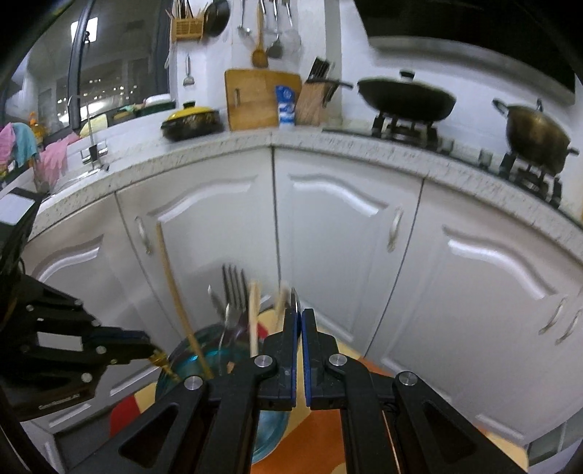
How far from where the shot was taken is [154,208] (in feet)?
1.514

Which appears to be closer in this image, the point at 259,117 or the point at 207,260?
the point at 207,260

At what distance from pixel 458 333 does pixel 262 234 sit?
680mm

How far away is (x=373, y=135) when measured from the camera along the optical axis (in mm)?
492

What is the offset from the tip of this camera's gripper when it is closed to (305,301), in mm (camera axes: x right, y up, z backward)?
(48, -136, -765)

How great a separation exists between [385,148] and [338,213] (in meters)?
0.227

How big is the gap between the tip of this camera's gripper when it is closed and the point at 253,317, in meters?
0.052

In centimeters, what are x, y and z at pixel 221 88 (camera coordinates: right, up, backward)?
(-31.5, 74.4, -73.9)

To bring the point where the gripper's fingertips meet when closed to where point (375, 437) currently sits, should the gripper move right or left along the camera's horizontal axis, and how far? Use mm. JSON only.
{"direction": "right", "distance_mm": 21}

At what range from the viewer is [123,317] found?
0.494m

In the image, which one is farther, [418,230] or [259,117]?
[259,117]

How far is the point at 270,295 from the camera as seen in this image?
0.958 m

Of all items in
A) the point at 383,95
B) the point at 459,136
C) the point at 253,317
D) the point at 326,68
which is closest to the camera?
the point at 253,317

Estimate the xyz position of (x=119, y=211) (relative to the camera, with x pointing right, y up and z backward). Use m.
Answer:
(-0.400, 0.108, -0.395)

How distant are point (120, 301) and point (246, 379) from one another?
618 millimetres

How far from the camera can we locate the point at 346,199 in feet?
1.745

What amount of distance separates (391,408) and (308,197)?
606 mm

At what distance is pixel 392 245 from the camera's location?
48.2 cm

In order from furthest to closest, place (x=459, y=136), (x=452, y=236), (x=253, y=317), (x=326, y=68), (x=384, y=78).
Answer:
1. (x=326, y=68)
2. (x=459, y=136)
3. (x=384, y=78)
4. (x=452, y=236)
5. (x=253, y=317)

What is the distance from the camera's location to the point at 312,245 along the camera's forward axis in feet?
2.324

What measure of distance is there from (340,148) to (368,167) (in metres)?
0.076

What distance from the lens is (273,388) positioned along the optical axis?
0.227ft

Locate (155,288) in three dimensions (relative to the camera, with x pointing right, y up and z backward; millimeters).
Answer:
(-391, -85, -550)

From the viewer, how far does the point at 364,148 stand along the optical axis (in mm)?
408

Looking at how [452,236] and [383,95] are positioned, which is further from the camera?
[383,95]

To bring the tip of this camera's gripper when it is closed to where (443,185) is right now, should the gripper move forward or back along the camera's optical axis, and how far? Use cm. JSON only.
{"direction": "forward", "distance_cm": 21.2}

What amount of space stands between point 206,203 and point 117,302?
0.376 m
